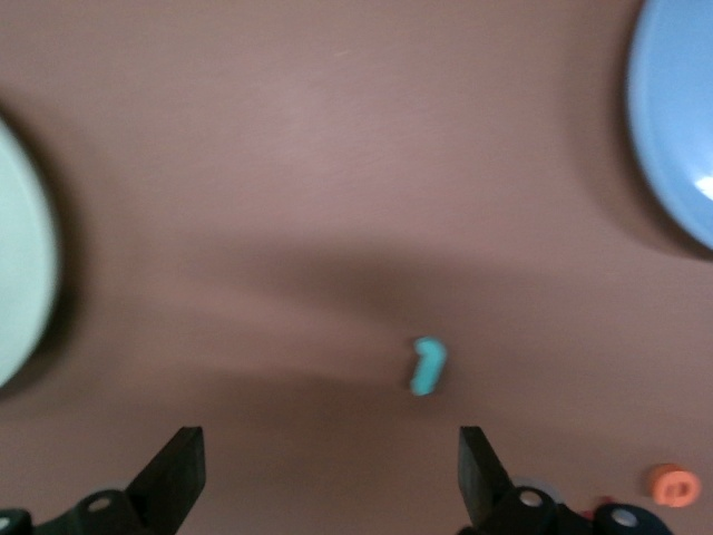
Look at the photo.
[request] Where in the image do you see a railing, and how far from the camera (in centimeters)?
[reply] No railing in view, so I can't say.
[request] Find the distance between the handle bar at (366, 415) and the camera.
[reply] No handle bar in view, so I can't say.
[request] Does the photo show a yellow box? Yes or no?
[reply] No
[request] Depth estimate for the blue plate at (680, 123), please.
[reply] ~22.1 cm
